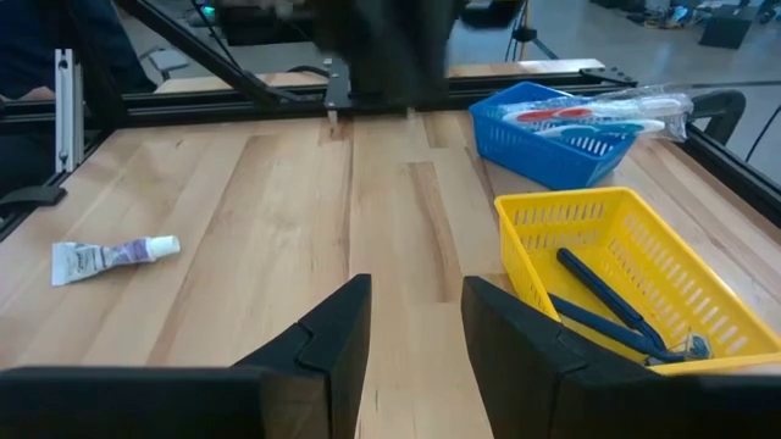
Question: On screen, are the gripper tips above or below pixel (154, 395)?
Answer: Above

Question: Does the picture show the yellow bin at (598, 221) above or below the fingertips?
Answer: Above

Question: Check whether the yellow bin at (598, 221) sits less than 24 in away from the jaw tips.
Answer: Yes

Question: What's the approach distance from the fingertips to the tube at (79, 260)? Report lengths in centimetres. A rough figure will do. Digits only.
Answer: 20

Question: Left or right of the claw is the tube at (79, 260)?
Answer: left

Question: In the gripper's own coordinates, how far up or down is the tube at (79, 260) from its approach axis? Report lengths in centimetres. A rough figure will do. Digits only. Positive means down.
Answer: 9

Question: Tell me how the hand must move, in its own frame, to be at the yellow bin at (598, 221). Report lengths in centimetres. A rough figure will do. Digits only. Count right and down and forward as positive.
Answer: 16, 6, 21

